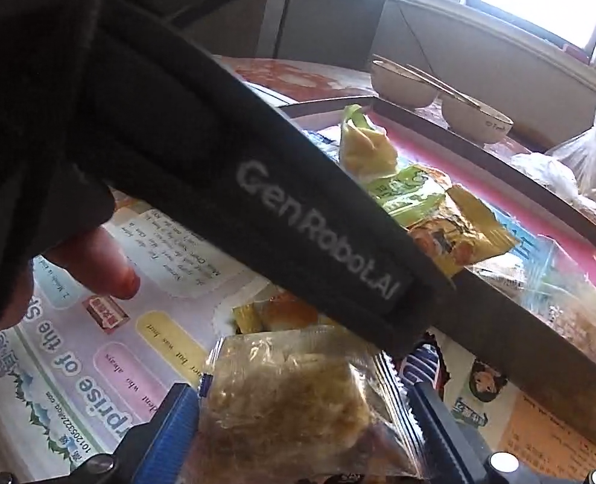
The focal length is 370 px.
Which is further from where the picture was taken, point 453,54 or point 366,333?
point 453,54

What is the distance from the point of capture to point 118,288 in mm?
97

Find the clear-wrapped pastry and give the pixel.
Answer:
(289,406)

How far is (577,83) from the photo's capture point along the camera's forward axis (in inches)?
36.97

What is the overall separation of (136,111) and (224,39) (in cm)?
108.1

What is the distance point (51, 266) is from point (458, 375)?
204mm

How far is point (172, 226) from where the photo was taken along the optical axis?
0.20 metres

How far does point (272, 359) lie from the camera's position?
10.5cm

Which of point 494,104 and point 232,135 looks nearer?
point 232,135

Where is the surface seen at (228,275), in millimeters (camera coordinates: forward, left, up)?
(174, 33, -16)

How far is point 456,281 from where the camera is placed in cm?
15.6

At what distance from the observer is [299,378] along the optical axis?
0.10 m

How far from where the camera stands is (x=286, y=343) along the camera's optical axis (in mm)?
108

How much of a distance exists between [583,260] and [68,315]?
37.5 cm

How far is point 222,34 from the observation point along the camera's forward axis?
93.4cm

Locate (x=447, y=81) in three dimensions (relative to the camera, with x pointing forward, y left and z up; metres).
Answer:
(1.228, -0.554, 0.623)

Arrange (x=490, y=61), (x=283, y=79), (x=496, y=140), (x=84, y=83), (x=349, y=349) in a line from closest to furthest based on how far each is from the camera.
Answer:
(x=84, y=83), (x=349, y=349), (x=496, y=140), (x=283, y=79), (x=490, y=61)

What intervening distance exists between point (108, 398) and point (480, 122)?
0.52 m
